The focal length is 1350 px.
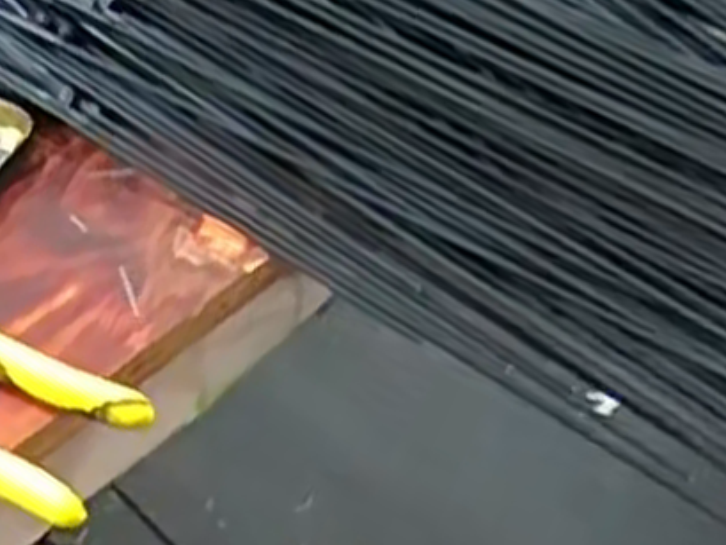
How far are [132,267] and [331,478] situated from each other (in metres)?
0.819

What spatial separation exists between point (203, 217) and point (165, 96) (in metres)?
0.047

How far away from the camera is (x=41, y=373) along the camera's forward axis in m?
0.383

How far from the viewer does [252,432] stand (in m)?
1.224

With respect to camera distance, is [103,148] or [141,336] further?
[103,148]

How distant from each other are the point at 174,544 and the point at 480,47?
0.805m

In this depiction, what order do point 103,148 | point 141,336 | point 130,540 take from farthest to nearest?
point 130,540 → point 103,148 → point 141,336

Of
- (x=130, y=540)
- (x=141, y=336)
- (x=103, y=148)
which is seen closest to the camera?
(x=141, y=336)

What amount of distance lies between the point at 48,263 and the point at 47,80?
74 millimetres

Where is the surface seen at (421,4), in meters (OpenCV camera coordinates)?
(0.021, -0.095, 0.479)

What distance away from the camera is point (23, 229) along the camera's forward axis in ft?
1.439

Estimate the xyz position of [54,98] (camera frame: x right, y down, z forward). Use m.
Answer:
(-0.106, -0.060, 0.458)

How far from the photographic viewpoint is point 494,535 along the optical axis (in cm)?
119.9

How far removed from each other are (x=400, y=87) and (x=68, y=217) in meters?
0.127

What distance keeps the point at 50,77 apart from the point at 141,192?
53 mm

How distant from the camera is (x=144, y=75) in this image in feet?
1.522

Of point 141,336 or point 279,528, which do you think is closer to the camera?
point 141,336

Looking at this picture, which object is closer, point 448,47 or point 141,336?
point 141,336

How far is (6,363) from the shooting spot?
384 mm

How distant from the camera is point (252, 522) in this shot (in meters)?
1.202

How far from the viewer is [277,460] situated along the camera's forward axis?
1.219m

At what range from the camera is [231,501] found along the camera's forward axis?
1213 mm

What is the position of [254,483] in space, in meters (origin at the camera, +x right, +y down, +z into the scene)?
(-0.098, 0.191, 1.216)
